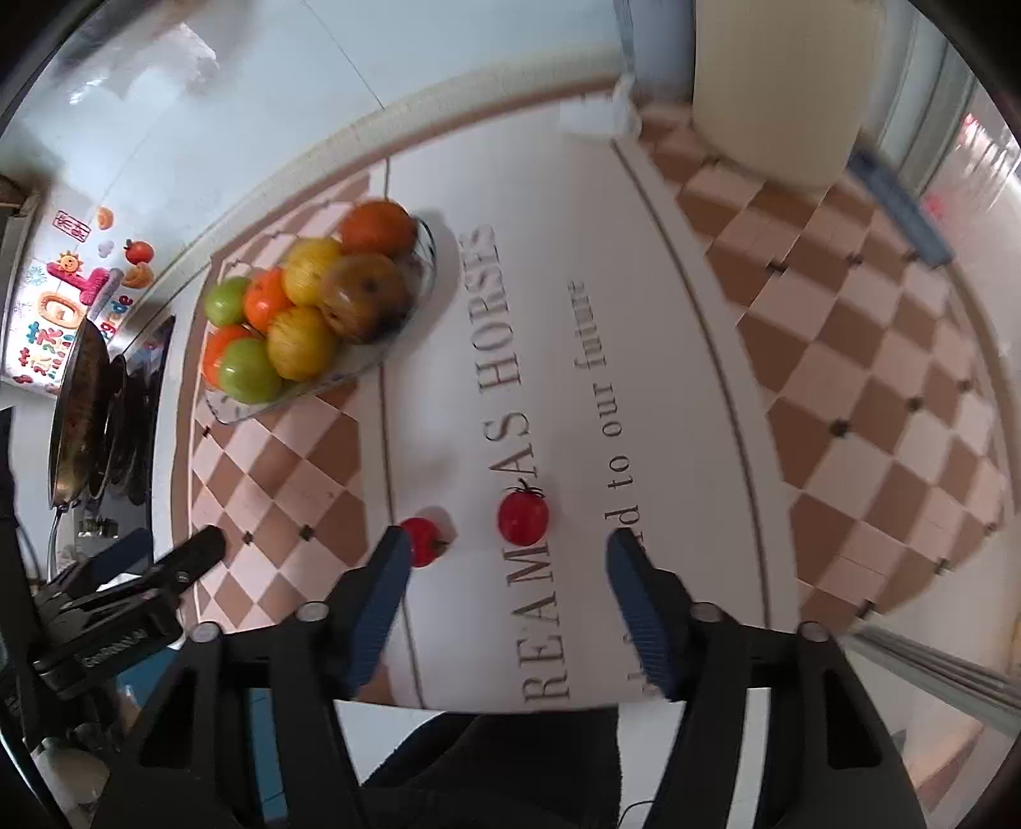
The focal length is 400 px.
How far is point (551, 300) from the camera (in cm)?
25.3
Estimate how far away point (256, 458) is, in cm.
30.2
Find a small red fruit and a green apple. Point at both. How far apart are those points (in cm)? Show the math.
Small red fruit: at (522, 519), depth ≈ 20.7 cm
Green apple: at (249, 378), depth ≈ 25.4 cm
Offset across the image ≈ 22.5 cm
Depth offset = 25.4 - 20.7 = 4.7 cm
Total distance = √(offset across the image² + depth offset²) = √(22.5² + 4.7²) = 23.0 cm
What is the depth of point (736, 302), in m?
0.216
